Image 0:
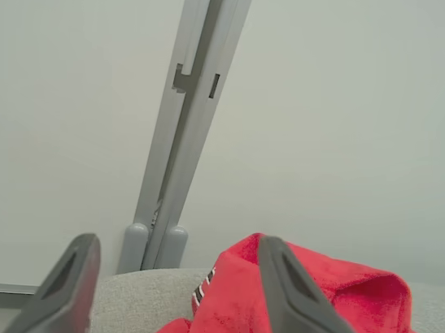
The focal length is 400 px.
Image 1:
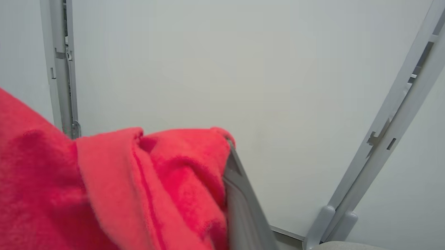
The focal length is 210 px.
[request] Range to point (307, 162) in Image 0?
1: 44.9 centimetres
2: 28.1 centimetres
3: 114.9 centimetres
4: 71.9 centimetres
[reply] 4
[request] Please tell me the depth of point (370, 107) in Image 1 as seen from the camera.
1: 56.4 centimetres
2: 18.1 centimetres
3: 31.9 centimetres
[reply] 1
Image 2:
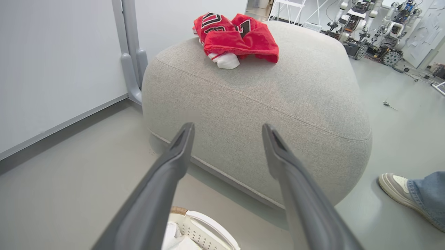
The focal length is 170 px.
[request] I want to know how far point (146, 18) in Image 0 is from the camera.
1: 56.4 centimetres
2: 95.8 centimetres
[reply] 1
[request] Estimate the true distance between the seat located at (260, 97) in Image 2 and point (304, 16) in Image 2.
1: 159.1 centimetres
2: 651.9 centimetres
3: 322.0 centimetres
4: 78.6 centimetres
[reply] 3
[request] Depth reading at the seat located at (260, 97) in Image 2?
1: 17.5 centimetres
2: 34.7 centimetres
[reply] 2
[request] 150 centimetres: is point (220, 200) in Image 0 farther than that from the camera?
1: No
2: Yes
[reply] 1
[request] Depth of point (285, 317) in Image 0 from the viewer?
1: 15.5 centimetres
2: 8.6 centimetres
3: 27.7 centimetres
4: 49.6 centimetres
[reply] 2
